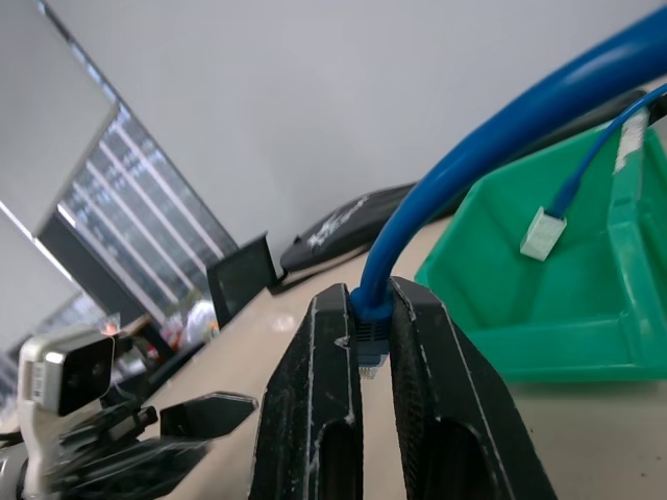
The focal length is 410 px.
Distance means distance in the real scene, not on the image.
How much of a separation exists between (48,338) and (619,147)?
0.333 meters

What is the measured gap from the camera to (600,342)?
0.175 m

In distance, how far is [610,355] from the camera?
0.172 meters

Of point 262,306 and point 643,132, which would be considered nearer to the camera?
point 643,132

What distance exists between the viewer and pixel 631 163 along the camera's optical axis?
202 millimetres

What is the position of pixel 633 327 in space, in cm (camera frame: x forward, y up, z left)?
(16.4, -3.2, -12.3)

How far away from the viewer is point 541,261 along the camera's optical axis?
29.5cm

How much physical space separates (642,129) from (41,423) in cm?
35.9

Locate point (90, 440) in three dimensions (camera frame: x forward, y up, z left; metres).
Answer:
(0.221, -0.104, 0.129)

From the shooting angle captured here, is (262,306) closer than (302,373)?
No

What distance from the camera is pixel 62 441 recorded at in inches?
8.47

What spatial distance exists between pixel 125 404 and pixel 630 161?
1.039 ft

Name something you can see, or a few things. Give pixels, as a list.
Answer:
- cable [491, 145]

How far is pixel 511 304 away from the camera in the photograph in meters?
0.276

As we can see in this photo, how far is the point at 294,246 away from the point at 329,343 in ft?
2.244

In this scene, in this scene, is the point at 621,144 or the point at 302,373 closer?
the point at 302,373

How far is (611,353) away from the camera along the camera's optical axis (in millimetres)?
172

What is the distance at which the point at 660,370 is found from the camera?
15.8cm
